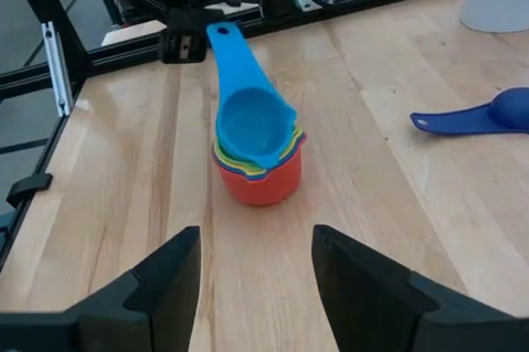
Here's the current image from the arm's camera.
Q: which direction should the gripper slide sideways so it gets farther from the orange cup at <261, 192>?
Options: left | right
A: left
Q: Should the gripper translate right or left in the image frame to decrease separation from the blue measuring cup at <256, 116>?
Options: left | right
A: right
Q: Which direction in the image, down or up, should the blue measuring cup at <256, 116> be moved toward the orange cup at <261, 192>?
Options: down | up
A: down
